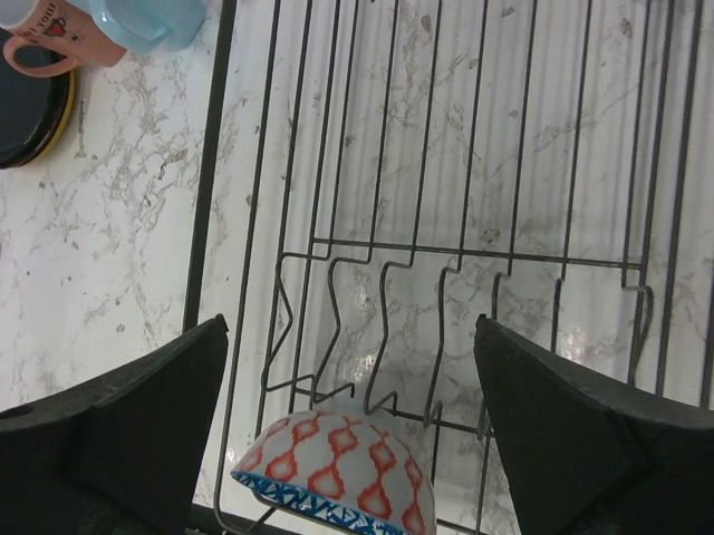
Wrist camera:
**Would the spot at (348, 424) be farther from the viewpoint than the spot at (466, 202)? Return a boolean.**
False

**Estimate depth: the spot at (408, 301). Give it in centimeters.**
30.7 cm

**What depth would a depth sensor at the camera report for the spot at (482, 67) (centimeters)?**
29.7 cm

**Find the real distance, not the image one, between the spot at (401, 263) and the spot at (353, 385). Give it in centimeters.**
9.5 cm

